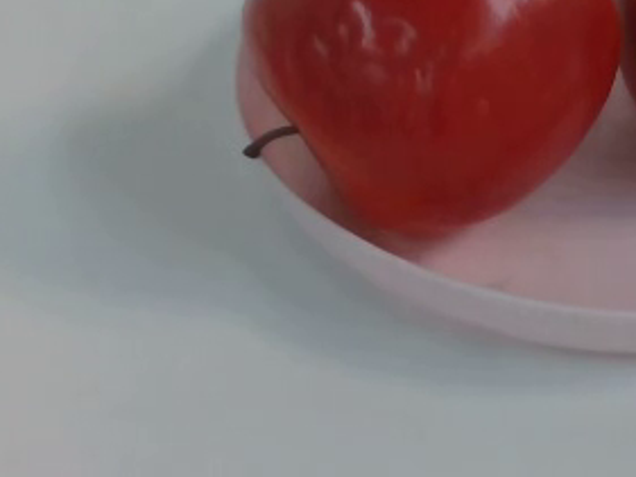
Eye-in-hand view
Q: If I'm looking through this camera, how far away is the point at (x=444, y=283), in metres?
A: The camera is 0.294 metres from the point at (x=444, y=283).
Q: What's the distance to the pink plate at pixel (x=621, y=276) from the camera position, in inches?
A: Somewhere near 12.4 inches.
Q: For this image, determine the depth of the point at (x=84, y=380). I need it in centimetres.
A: 29.9 centimetres or so.
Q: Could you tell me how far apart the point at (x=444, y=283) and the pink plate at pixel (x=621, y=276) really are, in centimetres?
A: Looks like 4.6 centimetres.
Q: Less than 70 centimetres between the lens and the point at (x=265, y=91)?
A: yes
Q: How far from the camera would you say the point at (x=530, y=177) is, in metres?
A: About 0.292 metres.
